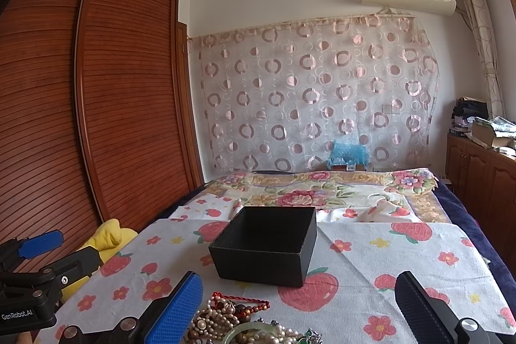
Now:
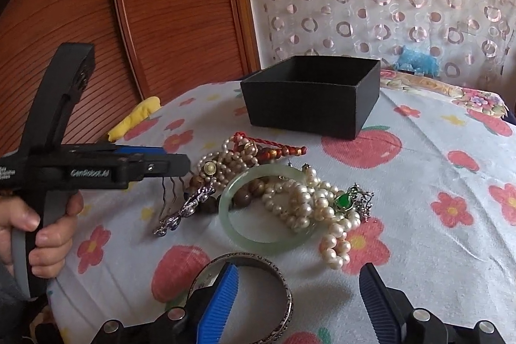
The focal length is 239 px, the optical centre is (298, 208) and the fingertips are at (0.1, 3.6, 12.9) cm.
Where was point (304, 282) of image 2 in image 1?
out of view
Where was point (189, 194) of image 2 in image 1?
out of view
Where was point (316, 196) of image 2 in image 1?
out of view
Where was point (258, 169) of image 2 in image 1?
[240, 326]
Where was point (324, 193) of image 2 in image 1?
[290, 341]
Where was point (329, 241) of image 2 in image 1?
out of view
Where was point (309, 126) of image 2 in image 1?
[267, 280]
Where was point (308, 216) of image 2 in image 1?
out of view
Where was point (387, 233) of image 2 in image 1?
out of view
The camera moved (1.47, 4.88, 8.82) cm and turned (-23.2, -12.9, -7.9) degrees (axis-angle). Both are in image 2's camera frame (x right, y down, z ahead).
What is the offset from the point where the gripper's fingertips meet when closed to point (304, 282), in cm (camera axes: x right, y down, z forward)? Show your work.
In image 1: out of view, so can't triangulate
Estimated depth ≈ 13.2 cm
Right of the camera ≈ 0.3 cm
Down from the camera ≈ 4.3 cm
Offset = (right, down, depth) - fingertips = (0.3, 4.3, 13.2) - (0.1, 3.6, 12.9) = (0.2, 0.7, 0.3) cm
If I closed now, would that point be between the fingertips? yes
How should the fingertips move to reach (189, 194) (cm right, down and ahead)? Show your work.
In image 1: out of view, so can't triangulate
Estimated depth ≈ 18.7 cm
Right of the camera ≈ -9.3 cm
Down from the camera ≈ -1.2 cm
Offset = (right, down, depth) - fingertips = (-9.3, -1.2, 18.7) - (0.1, 3.6, 12.9) = (-9.4, -4.8, 5.8) cm
If I closed now, would that point be between the fingertips? no
